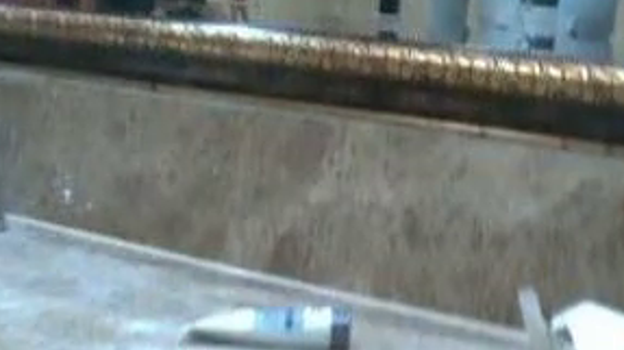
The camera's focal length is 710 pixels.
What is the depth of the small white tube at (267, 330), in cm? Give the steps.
Physical size ≈ 11.4 cm
Opposite edges: (188, 330), (351, 330)
Apparent size = 351 − 188 = 163 px
Distance from the camera = focal length × physical size ÷ apparent size = 710 × 11.4 ÷ 163 = 49.7 cm
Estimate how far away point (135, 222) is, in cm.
73.7
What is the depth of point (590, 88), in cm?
57.5
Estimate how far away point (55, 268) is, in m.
0.625
